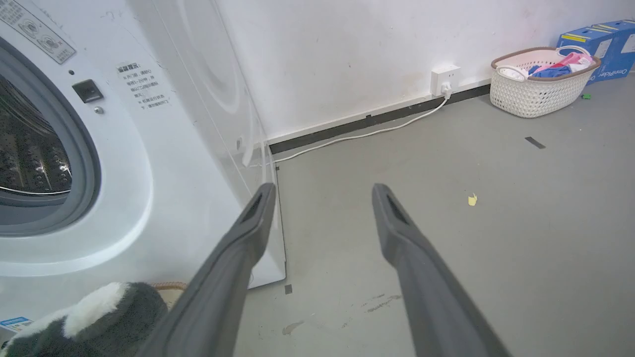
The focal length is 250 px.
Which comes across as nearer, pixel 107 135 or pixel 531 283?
pixel 107 135

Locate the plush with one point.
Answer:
[99,317]

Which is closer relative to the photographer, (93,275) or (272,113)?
(93,275)

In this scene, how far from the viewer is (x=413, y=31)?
0.779 m

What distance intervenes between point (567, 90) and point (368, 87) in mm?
623

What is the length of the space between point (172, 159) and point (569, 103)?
45.94 inches

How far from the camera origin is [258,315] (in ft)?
1.691

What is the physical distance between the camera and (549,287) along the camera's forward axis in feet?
1.430

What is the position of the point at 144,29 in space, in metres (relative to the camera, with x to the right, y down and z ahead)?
(-0.162, -0.137, 0.220)

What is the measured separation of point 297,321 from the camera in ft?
1.612

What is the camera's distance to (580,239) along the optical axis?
1.585 feet

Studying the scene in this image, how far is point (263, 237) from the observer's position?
89 millimetres

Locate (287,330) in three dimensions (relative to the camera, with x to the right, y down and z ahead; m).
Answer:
(-0.060, 0.314, 0.481)

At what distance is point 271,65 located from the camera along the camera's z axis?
771 mm

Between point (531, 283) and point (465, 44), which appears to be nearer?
point (531, 283)

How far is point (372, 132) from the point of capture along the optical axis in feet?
3.035

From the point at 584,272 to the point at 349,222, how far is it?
0.482 meters

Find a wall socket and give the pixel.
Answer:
[444, 79]

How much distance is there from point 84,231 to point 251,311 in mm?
346
